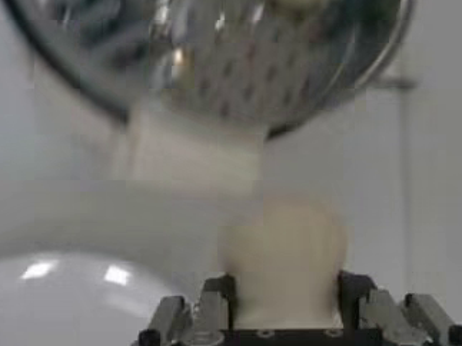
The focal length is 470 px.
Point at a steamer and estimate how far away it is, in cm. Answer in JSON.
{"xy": [199, 13], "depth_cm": 35.2}
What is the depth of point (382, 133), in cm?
57.7
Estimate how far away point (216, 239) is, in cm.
48.0
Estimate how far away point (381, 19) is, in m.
0.364
